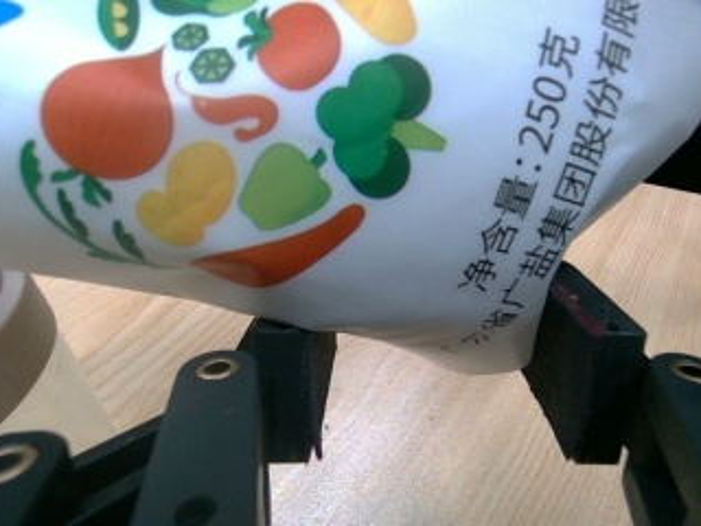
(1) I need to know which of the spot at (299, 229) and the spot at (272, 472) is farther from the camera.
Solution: the spot at (272, 472)
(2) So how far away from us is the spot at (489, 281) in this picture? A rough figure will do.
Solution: approx. 66 millimeters
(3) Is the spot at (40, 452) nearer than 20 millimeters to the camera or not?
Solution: no
